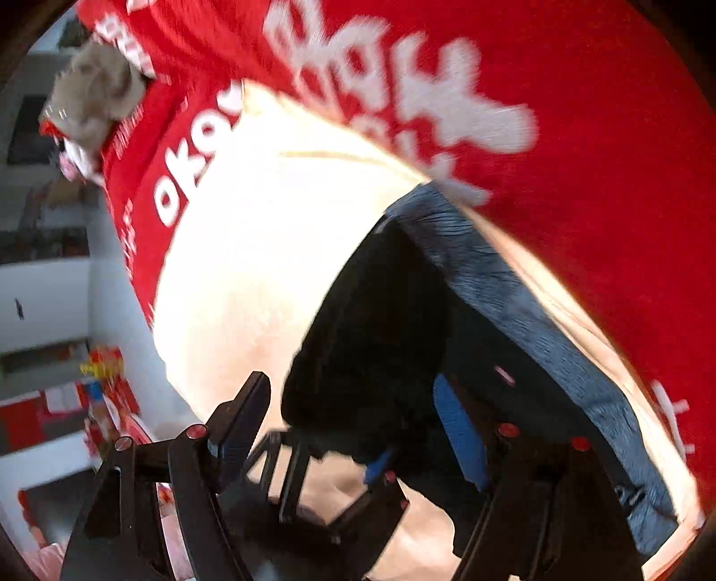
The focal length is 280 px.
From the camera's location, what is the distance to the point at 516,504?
4.4 centimetres

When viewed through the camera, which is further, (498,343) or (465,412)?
(498,343)

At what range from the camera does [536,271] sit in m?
0.153

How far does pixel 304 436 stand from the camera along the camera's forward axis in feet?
0.428

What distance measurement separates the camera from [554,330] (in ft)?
0.500

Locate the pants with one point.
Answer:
(379,320)

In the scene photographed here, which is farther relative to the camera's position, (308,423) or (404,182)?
(404,182)

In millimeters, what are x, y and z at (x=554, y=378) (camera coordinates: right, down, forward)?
(137, 50, 154)

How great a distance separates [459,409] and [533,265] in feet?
0.391

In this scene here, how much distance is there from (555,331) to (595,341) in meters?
0.033

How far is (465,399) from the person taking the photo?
0.302 feet

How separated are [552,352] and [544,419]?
1.98 inches

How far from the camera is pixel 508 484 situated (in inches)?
2.02

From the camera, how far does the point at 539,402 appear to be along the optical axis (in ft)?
0.520

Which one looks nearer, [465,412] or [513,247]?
[465,412]

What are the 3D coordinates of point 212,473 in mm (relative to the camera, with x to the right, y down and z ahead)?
(-42, 48, 62)

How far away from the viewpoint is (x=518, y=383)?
0.544 feet

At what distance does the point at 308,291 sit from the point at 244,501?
178 millimetres
